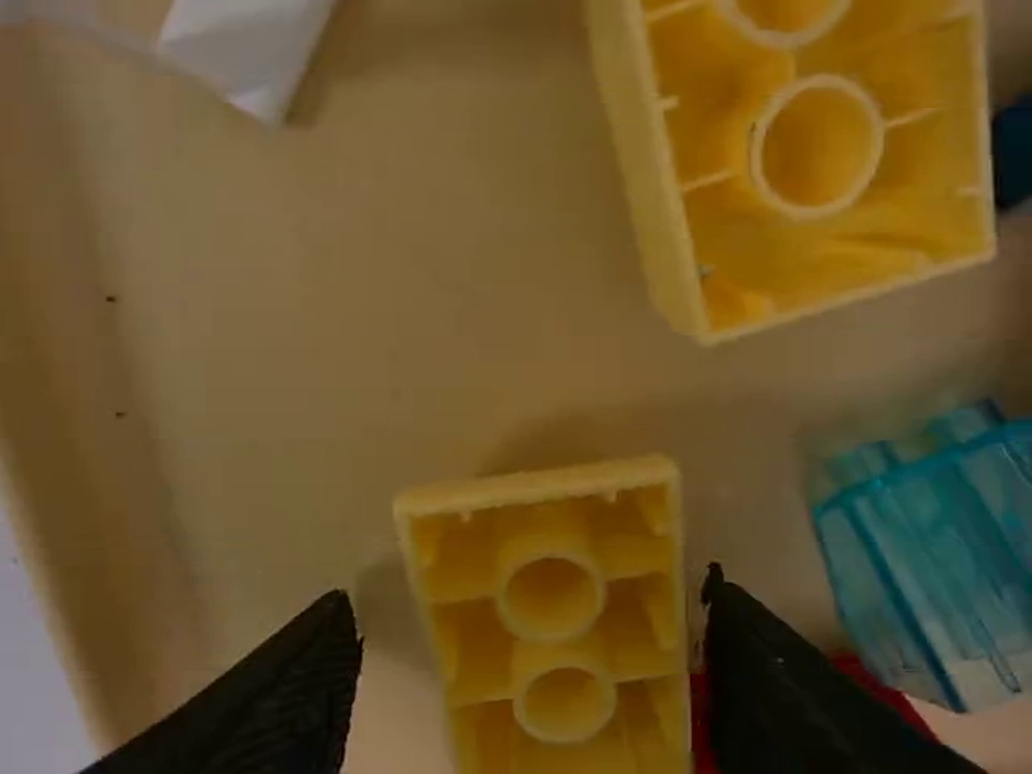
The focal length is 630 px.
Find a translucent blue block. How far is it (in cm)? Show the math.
Pixel: (936, 550)
Edge pixels: (921, 428), (921, 699)
Apparent size = 699 − 428 = 271 px
Actual size ≈ 4.0 cm
Depth = focal length × actual size ÷ apparent size = 630 × 4.0 ÷ 271 = 9.3 cm
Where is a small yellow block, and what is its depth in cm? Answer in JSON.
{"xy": [557, 686], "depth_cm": 8.1}
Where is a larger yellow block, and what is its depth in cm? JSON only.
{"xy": [823, 162], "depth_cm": 6.4}
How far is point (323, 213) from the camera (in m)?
0.08
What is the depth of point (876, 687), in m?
0.10
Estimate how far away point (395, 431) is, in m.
0.09
